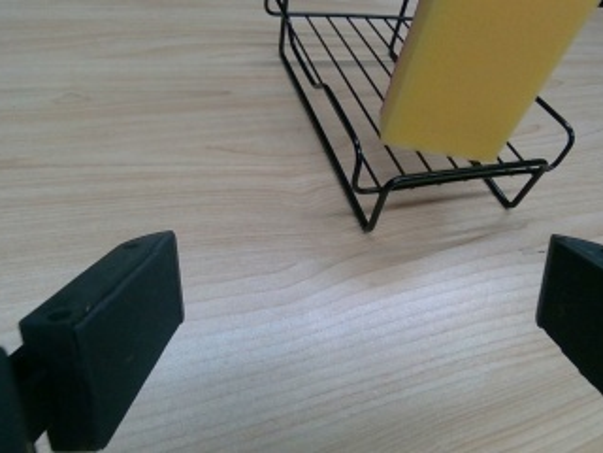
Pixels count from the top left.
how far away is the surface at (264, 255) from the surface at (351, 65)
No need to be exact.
around 21 cm
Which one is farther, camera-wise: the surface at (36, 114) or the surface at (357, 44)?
the surface at (357, 44)
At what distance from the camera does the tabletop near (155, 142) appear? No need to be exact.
around 26 cm
